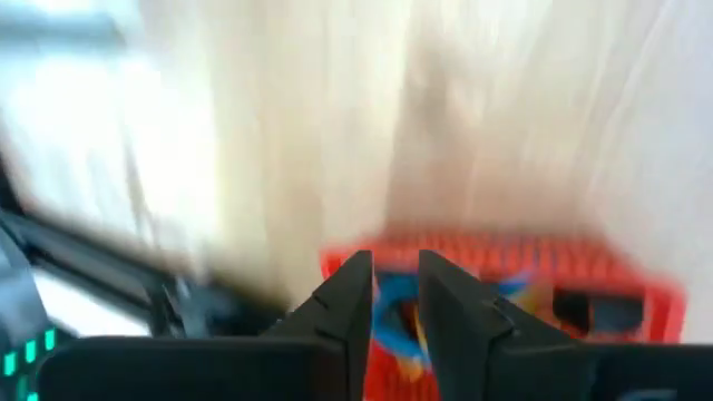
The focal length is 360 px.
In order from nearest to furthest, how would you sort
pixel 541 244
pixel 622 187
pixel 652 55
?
pixel 652 55
pixel 622 187
pixel 541 244

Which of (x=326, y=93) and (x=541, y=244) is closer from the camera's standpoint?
(x=541, y=244)

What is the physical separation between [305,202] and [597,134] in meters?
0.18

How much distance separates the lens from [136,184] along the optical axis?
0.33 meters

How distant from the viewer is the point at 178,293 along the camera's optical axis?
32.4cm

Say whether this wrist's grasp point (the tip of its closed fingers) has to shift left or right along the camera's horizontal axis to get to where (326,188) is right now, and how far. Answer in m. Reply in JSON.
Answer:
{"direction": "left", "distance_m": 0.032}

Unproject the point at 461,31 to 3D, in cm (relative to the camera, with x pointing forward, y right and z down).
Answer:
(17.6, 5.0, -8.4)

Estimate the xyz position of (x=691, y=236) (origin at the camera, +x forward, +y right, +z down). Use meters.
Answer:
(0.167, 0.155, 0.015)

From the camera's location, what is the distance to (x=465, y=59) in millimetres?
180

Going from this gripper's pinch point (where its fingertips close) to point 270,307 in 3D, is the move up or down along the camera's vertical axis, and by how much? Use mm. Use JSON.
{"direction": "down", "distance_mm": 72}

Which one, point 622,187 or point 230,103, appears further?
point 230,103

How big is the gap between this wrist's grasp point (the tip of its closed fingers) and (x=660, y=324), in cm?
11.2

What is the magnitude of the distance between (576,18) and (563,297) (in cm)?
13.6

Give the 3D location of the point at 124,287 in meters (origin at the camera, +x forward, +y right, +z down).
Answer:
(0.381, -0.251, 0.089)

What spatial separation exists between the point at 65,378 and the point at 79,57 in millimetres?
362

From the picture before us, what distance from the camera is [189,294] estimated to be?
1.037ft

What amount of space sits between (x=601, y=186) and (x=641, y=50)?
0.06m

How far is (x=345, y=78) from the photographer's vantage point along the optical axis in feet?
0.69

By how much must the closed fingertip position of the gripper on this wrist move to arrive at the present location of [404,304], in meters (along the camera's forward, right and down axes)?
(0.099, 0.016, 0.039)

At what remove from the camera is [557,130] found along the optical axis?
0.572 feet

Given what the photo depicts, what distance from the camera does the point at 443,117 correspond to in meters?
0.19

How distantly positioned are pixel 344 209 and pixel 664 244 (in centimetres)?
17.4

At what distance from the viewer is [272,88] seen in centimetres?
23.2

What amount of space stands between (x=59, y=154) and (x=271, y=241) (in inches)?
10.47

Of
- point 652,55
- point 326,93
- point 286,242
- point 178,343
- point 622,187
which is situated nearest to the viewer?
point 178,343

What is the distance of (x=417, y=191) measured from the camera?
0.710 feet

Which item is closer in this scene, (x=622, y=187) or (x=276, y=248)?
(x=622, y=187)
